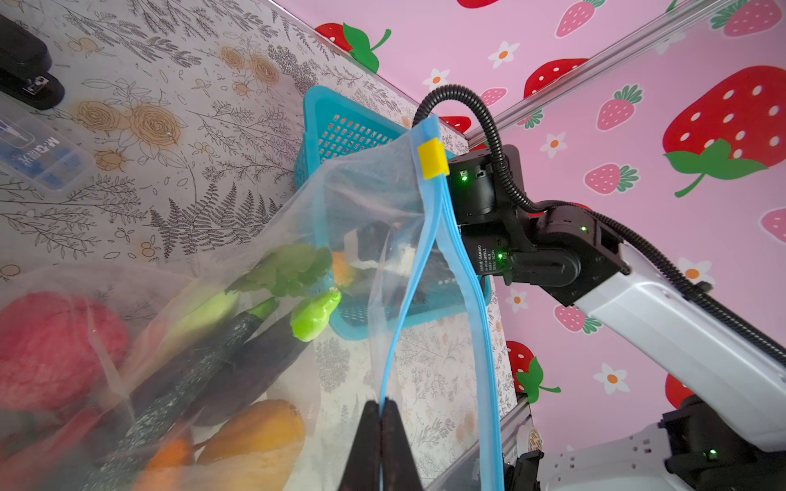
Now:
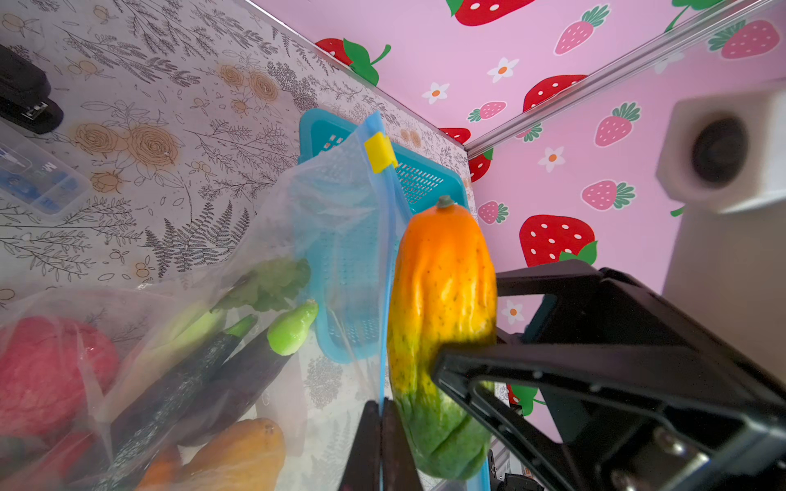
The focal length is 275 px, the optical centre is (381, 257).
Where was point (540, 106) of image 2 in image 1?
[541, 92]
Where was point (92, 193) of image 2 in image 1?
[96, 171]
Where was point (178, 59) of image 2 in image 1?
[178, 40]
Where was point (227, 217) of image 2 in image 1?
[232, 199]
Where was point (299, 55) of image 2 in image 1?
[299, 39]
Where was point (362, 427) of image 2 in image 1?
on the gripper
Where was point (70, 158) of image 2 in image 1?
[73, 135]
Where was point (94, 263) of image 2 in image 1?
[99, 241]
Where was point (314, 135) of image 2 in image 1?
[318, 114]
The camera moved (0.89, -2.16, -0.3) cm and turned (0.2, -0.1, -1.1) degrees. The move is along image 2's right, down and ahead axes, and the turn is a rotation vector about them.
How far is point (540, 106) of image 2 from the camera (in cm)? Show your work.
Same point in image 1: (541, 92)
Lens distortion: small, but non-square pixels can throw off triangulation
Depth by eye ≈ 73.5 cm
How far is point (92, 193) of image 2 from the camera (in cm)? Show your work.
Same point in image 1: (96, 171)
Lens distortion: small
Without the rotation = (96, 171) rotated by (-0.2, 0.1, 1.1) degrees = (99, 167)
Shift in y = 167 − 193 = -26 px
Pixels from centre = 167 − 257 = -90 px
Depth = (focal length × move down − pixels from centre × move ahead) / shift = (275 × (-2.16) − (-90) × (-0.3)) / (-26) = (-594 − 27) / (-26) = -621 / (-26) = 23.9 cm
